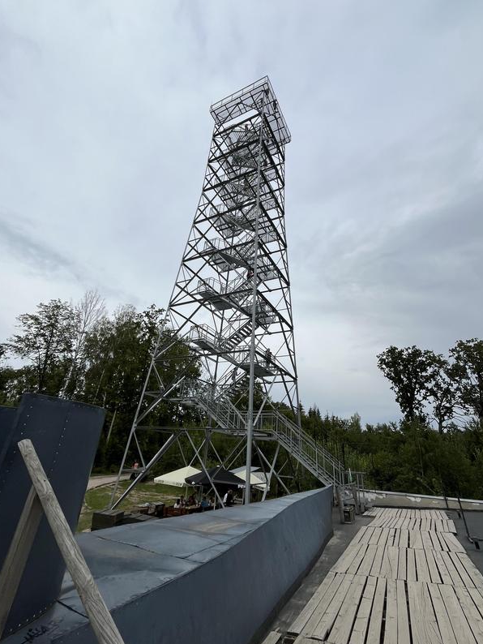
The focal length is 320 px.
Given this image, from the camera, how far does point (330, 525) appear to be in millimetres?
8209

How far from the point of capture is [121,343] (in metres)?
36.6

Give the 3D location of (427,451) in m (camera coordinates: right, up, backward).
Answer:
(11.67, -8.01, -20.41)

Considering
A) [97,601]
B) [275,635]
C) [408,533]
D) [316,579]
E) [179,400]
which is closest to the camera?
[97,601]

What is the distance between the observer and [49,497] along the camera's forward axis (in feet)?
4.85

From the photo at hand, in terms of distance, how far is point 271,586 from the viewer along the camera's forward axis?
4.05m

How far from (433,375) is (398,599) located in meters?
34.2

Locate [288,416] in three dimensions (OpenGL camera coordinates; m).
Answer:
(4.73, -9.19, -32.44)

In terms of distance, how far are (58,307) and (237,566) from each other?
118ft

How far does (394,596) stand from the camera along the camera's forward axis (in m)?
4.50

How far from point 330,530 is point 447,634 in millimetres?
4819

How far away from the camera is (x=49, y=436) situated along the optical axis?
1.92 meters

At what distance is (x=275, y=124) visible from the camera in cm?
2161

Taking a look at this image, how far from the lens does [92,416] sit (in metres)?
2.27

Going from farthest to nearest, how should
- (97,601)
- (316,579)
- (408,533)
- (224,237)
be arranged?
1. (224,237)
2. (408,533)
3. (316,579)
4. (97,601)

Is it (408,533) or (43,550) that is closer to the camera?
(43,550)

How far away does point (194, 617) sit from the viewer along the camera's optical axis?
2630mm

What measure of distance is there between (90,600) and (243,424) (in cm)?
1371

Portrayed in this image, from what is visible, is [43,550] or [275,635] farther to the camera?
[275,635]

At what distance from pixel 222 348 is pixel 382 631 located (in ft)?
42.3

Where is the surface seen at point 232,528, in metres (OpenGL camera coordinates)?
(-0.10, -2.45, -4.01)

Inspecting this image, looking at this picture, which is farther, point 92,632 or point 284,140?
point 284,140

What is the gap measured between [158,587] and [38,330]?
1415 inches
